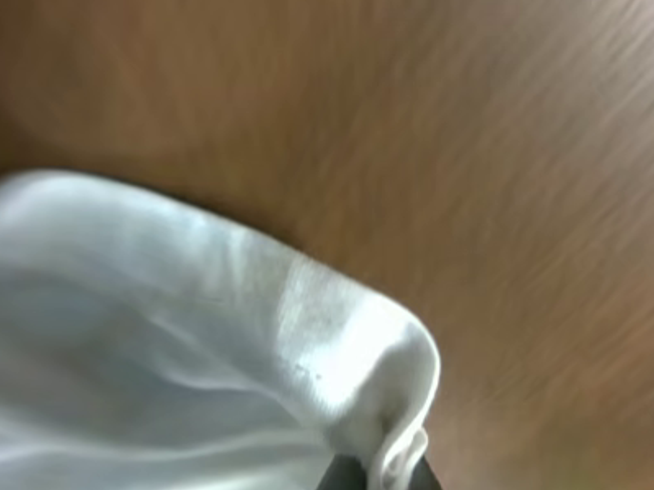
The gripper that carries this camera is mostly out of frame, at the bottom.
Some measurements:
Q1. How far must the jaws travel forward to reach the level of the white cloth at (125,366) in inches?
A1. About 0.3 in

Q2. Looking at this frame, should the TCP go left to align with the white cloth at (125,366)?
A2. Yes

